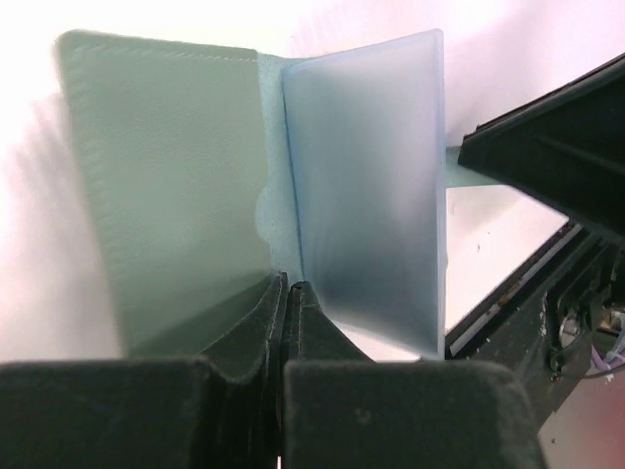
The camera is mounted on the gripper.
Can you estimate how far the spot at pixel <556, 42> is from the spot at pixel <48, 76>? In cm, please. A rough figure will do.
Roughly 28 cm in a straight line.
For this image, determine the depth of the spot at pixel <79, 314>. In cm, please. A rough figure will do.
Its depth is about 12 cm.
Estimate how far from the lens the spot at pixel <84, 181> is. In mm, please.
105 mm, roughly.
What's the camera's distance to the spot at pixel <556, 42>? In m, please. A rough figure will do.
Around 0.25 m.
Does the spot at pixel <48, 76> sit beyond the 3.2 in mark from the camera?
Yep
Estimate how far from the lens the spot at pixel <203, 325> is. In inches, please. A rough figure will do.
I'd estimate 5 in.
